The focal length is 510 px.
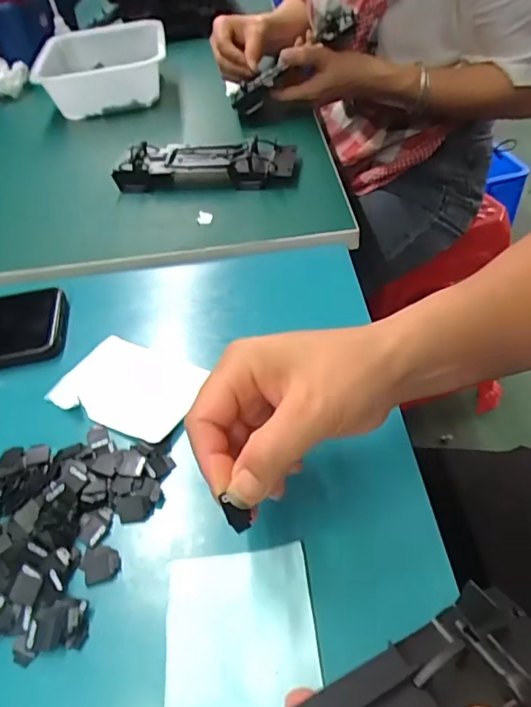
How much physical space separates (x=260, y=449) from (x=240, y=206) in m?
0.344

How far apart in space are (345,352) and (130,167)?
1.301ft

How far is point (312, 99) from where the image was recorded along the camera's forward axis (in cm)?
64.2

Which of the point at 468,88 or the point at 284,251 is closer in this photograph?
the point at 284,251

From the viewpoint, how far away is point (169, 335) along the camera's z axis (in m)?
0.397

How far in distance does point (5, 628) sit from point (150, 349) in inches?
7.80

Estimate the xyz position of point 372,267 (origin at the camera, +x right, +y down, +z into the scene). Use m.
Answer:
(0.162, -0.130, 0.775)

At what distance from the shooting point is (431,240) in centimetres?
79.2

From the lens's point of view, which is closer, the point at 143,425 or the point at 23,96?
the point at 143,425

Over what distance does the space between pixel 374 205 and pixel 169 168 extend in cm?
36.8

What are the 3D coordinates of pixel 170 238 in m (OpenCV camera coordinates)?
(-0.089, -0.108, 0.479)

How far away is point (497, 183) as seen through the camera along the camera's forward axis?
1.372m

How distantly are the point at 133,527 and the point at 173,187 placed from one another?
369mm

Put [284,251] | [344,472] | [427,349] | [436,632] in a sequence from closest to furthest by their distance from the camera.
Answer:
[436,632] → [427,349] → [344,472] → [284,251]

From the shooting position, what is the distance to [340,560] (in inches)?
10.30

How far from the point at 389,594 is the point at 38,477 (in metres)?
0.209

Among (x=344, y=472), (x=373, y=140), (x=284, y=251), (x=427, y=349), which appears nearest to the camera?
(x=427, y=349)

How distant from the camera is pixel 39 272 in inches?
18.21

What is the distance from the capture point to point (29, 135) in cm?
68.7

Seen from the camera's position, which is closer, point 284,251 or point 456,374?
point 456,374

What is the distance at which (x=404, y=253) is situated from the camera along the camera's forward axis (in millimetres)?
785

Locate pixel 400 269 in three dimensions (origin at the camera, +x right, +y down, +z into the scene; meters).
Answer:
(0.208, -0.129, 0.789)

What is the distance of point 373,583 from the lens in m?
0.251
